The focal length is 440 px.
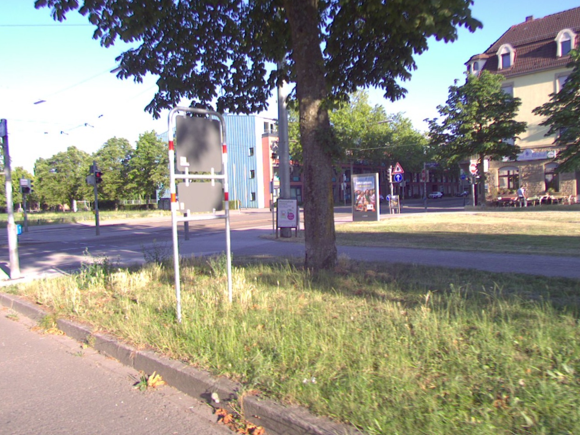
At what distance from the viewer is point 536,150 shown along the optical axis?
127ft

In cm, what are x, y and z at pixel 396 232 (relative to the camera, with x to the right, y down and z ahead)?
(375, 50, 1564)

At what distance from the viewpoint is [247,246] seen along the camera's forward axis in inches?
519

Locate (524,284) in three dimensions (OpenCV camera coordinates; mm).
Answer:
(3212, 878, 6152)

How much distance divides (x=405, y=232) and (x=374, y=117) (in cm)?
5455

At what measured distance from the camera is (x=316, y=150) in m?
6.53

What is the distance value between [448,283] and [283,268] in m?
2.71

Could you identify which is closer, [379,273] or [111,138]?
[379,273]

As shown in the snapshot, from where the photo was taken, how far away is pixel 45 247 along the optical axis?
54.8 feet

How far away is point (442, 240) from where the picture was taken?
12.6 meters

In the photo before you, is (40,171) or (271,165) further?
(40,171)

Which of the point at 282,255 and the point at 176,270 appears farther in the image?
the point at 282,255

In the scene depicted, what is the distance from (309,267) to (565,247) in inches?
250

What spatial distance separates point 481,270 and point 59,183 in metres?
80.2

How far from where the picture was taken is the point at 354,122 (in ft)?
199

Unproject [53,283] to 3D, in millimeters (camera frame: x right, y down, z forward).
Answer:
(-4528, 1218, 8358)

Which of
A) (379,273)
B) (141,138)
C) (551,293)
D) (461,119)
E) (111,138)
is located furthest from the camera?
(111,138)

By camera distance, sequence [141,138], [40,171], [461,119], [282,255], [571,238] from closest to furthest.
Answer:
[282,255], [571,238], [461,119], [141,138], [40,171]

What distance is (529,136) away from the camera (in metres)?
38.9

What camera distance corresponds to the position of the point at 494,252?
30.8ft

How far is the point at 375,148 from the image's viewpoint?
66670mm

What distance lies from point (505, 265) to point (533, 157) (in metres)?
36.0

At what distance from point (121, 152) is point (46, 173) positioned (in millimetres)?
17149
